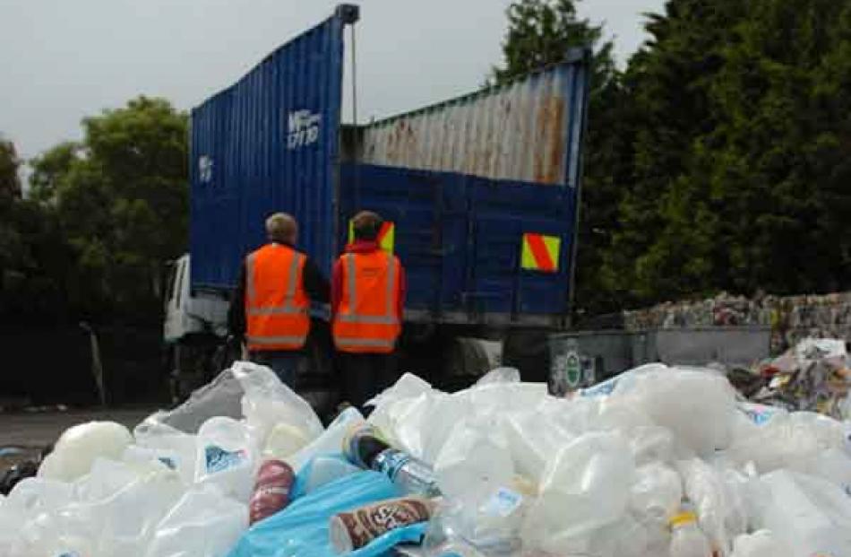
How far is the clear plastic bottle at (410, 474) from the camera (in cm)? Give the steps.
Endpoints: (376, 456), (440, 492)
True size ≈ 17.6 cm
Apparent size = √((440 - 376)² + (492 - 456)²) = 73 px
Focal length ≈ 1170 px
Distance from the camera = focal length × true size / apparent size = 1170 × 17.6 / 73 = 282.1 cm
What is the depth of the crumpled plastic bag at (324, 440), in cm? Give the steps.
Endpoints: (295, 471), (362, 414)
True size ≈ 24.2 cm
Apparent size = √((362 - 295)² + (471 - 414)²) = 88 px
Distance from the camera = focal length × true size / apparent size = 1170 × 24.2 / 88 = 321.8 cm
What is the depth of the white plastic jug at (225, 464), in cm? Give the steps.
Endpoints: (227, 417), (227, 494)
True size ≈ 21.2 cm
Apparent size = 494 - 417 = 77 px
Distance from the camera = focal length × true size / apparent size = 1170 × 21.2 / 77 = 322.1 cm
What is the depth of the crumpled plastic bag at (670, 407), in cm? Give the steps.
Endpoints: (630, 372), (726, 447)
True size ≈ 30.0 cm
Apparent size = √((726 - 630)² + (447 - 372)²) = 122 px
Distance from the camera = focal length × true size / apparent size = 1170 × 30.0 / 122 = 287.7 cm
